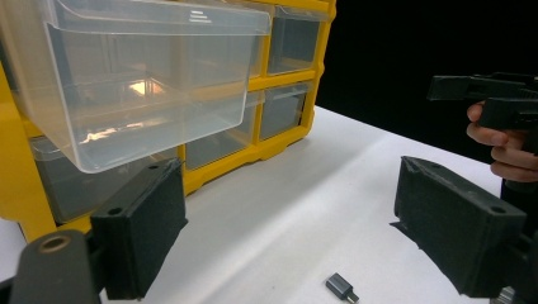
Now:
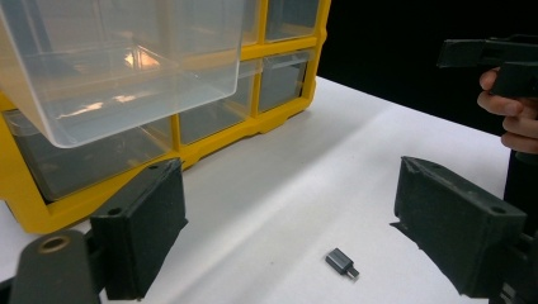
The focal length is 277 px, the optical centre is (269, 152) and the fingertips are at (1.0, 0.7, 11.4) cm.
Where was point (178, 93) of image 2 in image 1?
[187, 122]
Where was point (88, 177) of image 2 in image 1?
[95, 202]
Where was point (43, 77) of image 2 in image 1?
[71, 106]
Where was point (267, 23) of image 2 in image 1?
[269, 57]
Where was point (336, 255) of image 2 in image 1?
[336, 280]
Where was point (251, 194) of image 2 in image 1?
[253, 219]
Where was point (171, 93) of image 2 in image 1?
[181, 122]
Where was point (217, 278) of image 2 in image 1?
[221, 301]
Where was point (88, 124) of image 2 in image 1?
[106, 151]
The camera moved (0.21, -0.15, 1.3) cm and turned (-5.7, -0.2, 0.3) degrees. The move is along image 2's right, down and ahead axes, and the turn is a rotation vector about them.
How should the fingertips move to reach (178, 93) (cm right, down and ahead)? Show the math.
Match in image 1: (187, 122)
Lens distortion: small
Corrected for the turn = (187, 122) rotated by (5.7, 0.2, -0.3) degrees = (187, 94)
Parallax in x = 187 − 178 = 9 px, too small to triangulate
Estimated depth ≈ 15.4 cm
Right of the camera = (x − centre x) × depth / focal length = (178 − 269) × 15.4 / 277 = -5.1 cm
Down from the camera = (y − centre y) × depth / focal length = (93 − 152) × 15.4 / 277 = -3.3 cm
Offset = (right, down, depth) − fingertips = (-5.1, -3.3, 15.4) − (1.0, 0.7, 11.4) = (-6.1, -4.0, 4.0) cm
Would the fingertips close on that exact spot? no
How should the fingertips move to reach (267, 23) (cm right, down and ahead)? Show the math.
Match in image 1: (269, 57)
Lens distortion: small
Corrected for the turn = (269, 57) rotated by (5.7, 0.2, -0.3) degrees = (269, 25)
Parallax in x = 269 − 267 = 2 px, too small to triangulate
Estimated depth ≈ 31.4 cm
Right of the camera ≈ -0.2 cm
Down from the camera ≈ -14.8 cm
Offset = (right, down, depth) − fingertips = (-0.2, -14.8, 31.4) − (1.0, 0.7, 11.4) = (-1.2, -15.5, 20.0) cm
Would the fingertips close on that exact spot? no
